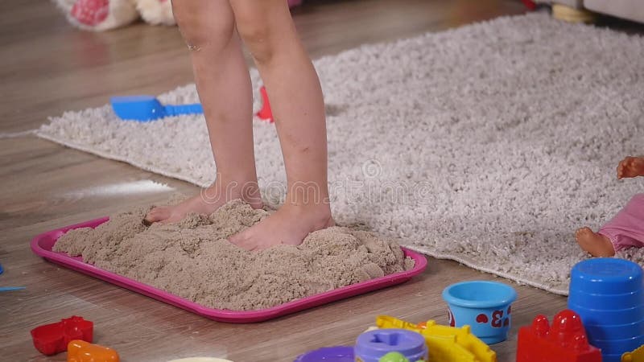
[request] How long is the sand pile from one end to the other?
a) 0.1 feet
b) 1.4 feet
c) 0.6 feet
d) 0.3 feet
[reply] b
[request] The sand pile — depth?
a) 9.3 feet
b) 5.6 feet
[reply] b
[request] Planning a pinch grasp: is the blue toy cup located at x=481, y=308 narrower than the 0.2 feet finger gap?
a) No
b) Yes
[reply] a
